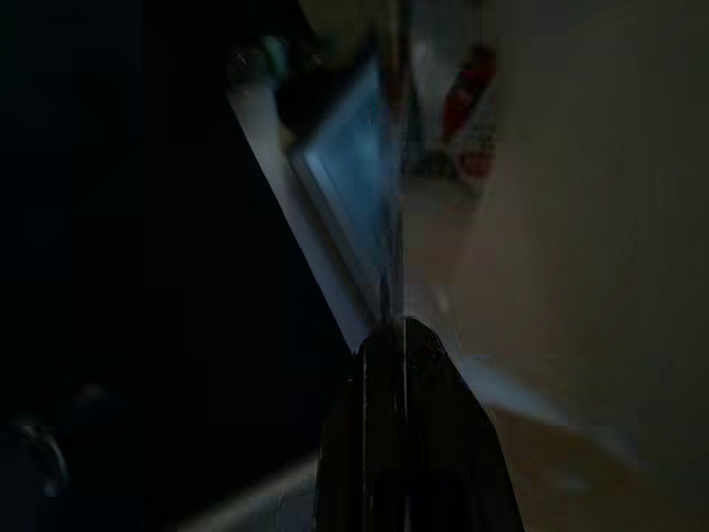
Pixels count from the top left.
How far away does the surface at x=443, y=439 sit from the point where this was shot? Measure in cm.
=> roughly 7.1 centimeters
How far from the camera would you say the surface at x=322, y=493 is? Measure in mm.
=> roughly 67 millimeters
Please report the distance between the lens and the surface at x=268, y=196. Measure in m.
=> roughly 0.692 meters
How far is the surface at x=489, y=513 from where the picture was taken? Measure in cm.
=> roughly 6.2 centimeters
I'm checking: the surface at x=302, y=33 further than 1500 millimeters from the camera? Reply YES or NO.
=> NO
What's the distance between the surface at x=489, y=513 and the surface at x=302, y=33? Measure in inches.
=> roughly 32.9 inches
